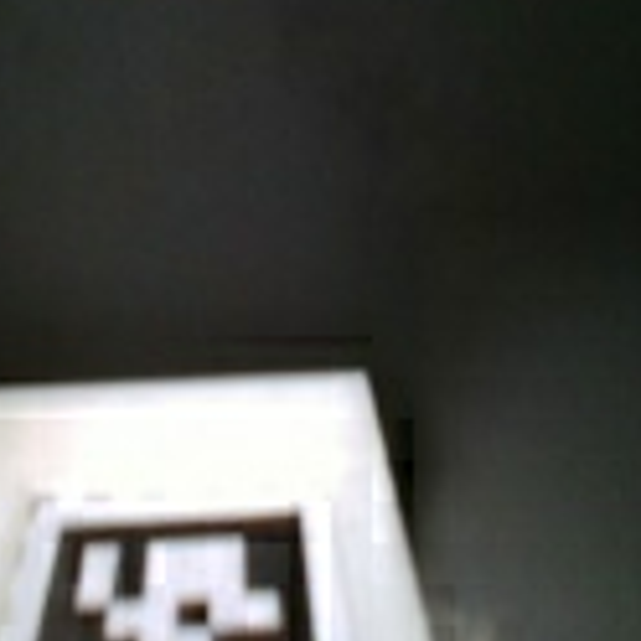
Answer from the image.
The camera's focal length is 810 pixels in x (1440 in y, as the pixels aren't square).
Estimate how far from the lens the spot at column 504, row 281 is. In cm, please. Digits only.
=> 9.0
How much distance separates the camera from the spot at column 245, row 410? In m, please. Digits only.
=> 0.084
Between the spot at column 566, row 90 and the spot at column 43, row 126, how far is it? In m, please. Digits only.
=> 0.054
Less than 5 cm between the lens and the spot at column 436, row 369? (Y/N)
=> N
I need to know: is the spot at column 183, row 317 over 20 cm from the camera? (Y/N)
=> N
